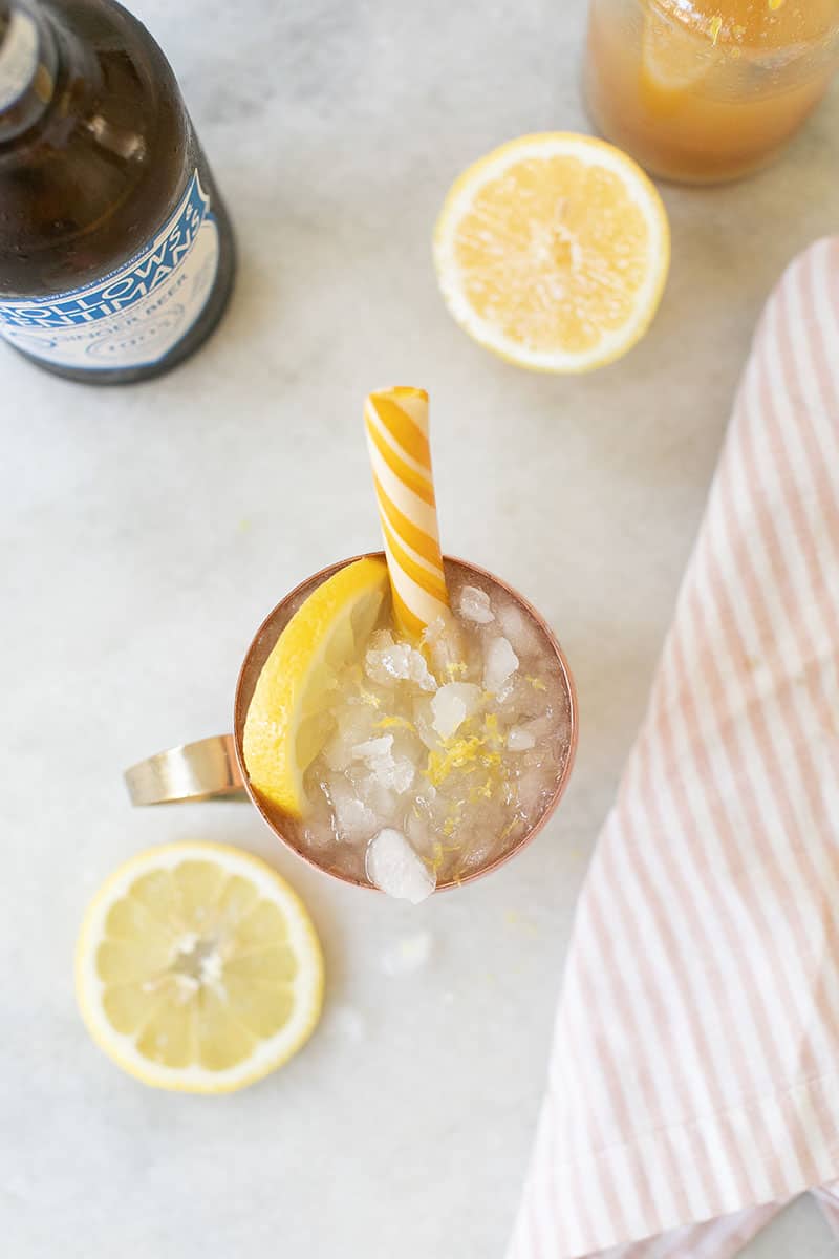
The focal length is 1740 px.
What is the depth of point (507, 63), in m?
0.535
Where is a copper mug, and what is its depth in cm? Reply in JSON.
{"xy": [227, 751], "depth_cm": 45.3}
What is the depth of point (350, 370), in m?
0.529
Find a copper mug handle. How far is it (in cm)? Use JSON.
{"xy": [187, 773], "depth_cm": 45.2}
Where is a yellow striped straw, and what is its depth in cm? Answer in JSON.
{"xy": [405, 504], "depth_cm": 39.8}
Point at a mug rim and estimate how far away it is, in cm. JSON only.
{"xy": [243, 713], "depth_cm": 43.5}
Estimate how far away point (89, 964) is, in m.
0.497
